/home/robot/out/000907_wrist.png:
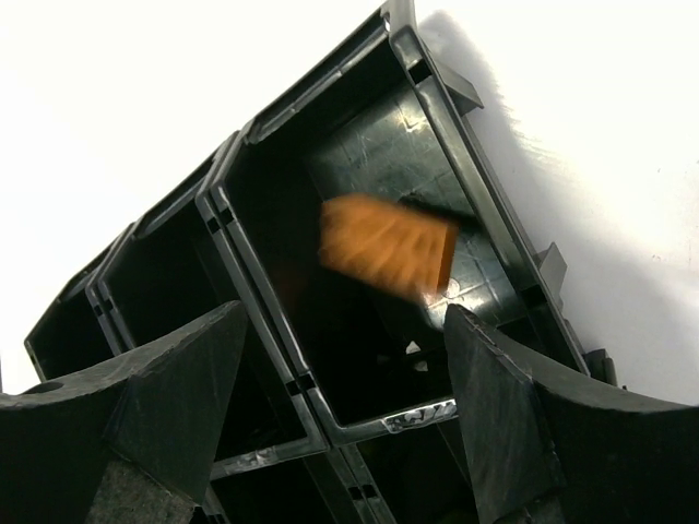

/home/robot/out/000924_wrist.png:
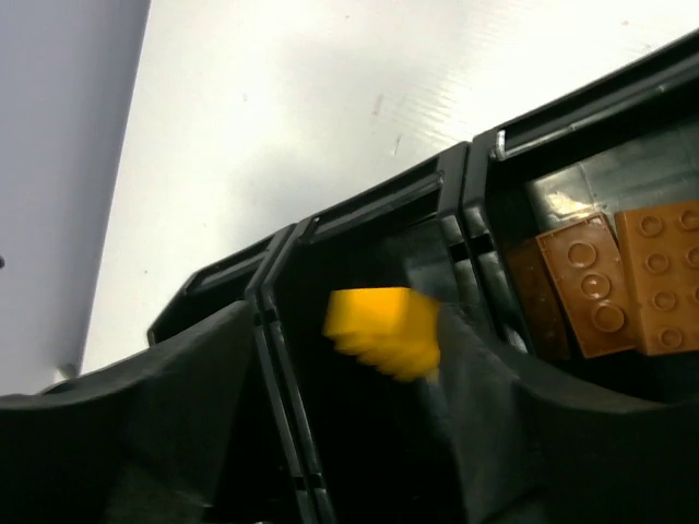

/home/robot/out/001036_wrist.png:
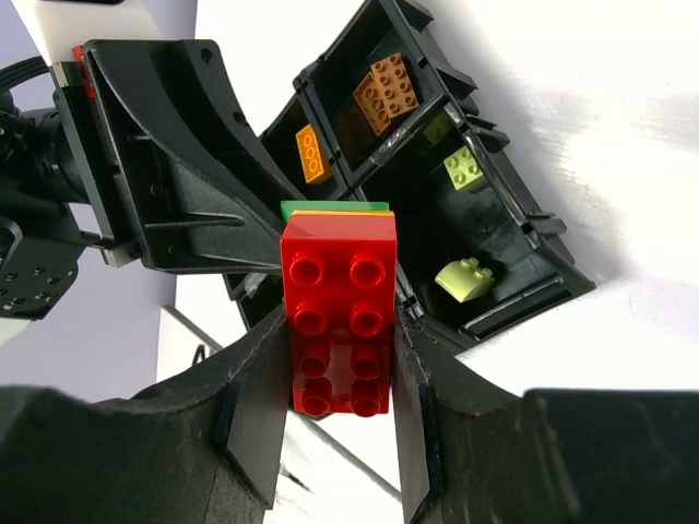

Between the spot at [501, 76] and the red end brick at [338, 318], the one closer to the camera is the red end brick at [338, 318].
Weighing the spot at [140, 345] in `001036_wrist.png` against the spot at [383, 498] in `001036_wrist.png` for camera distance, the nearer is the spot at [383, 498] in `001036_wrist.png`.
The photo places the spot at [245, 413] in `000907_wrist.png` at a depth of 30.3 cm.
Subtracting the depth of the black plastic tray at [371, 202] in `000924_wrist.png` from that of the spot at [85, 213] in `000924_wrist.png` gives 24.8 cm.
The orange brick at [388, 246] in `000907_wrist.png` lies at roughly 21.9 cm from the camera.
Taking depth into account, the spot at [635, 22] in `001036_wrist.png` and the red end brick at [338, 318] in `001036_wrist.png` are 32.5 cm apart.
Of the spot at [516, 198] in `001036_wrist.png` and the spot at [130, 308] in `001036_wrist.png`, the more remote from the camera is the spot at [130, 308] in `001036_wrist.png`.
